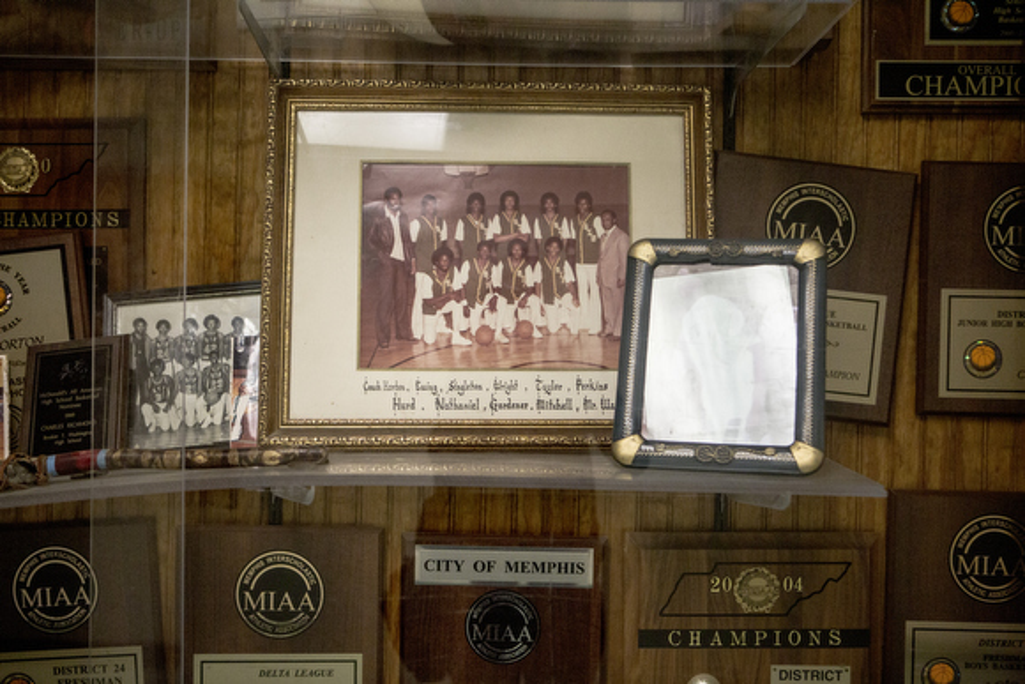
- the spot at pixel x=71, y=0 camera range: 1.095 meters.
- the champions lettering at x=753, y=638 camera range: 1.252 meters.
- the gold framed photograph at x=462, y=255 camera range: 1.212 meters.
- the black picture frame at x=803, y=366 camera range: 1.129 meters.
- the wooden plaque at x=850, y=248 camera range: 1.242 meters.
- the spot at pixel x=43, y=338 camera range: 1.131 meters.
